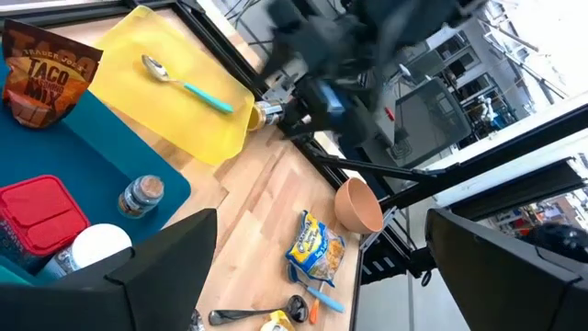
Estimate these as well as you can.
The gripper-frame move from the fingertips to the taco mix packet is eleven inches to the left, one inch up and nine inches forward.
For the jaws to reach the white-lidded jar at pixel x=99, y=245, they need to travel seven inches to the left, four inches down and five inches forward.
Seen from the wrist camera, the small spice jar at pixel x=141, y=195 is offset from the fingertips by eight inches to the left.
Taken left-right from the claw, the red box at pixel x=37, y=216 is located nine inches to the left.
